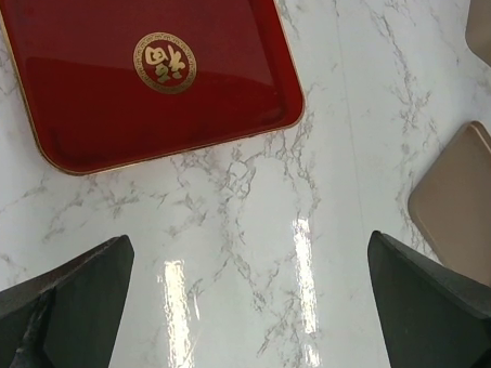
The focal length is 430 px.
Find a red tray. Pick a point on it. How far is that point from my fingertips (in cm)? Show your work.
Where the fingertips would meet: at (247, 244), depth ≈ 14.9 cm
Red tray: at (149, 58), depth ≈ 36.0 cm
Ahead = object depth - fingertip depth = 36.0 - 14.9 = 21.1 cm
Right of the fingertips ≈ -8.6 cm
Down from the fingertips ≈ -13.1 cm
Distance = √(ahead² + right² + down²) = √(21.1² + (-8.6)² + (-13.1)²) = 26.3 cm
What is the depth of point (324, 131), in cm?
44.2
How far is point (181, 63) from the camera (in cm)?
37.4
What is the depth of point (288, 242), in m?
0.40
